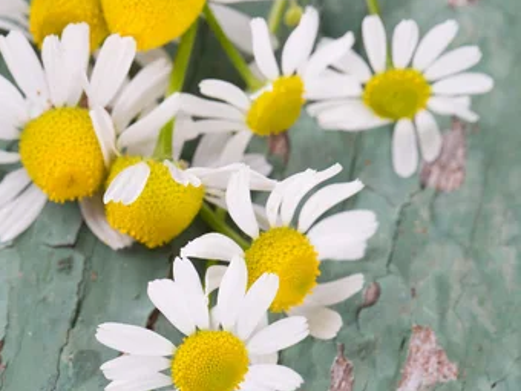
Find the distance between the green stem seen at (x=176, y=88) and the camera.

Approx. 5.4 inches

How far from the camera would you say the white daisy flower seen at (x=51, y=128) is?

Approx. 5.3 inches

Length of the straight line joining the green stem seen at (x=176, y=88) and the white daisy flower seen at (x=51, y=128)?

Approx. 0.5 inches

